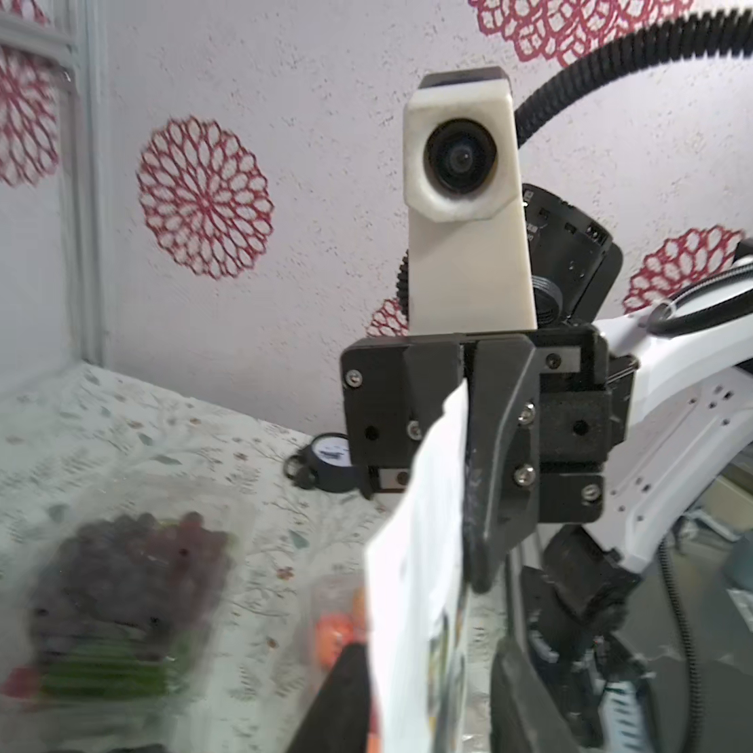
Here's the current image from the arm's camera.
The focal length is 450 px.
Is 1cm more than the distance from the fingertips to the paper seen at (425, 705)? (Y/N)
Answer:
N
